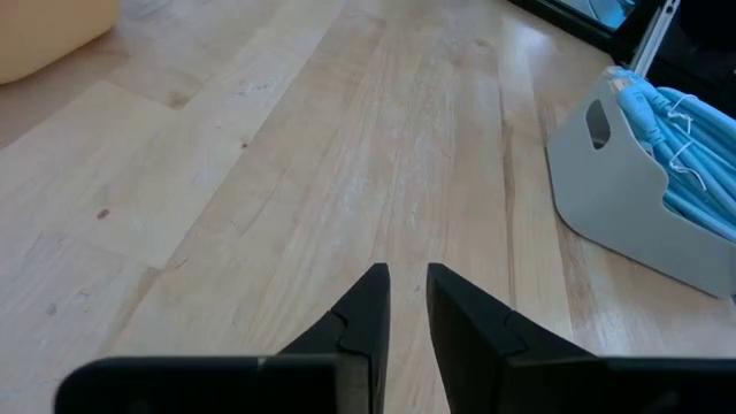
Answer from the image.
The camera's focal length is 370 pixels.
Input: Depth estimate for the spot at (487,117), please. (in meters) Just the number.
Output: 0.354
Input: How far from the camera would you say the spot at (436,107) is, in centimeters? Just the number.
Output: 33.4
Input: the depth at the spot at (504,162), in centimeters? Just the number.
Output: 32.1
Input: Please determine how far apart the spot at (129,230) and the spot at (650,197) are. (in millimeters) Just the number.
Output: 317
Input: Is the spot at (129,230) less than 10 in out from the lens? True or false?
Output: True.
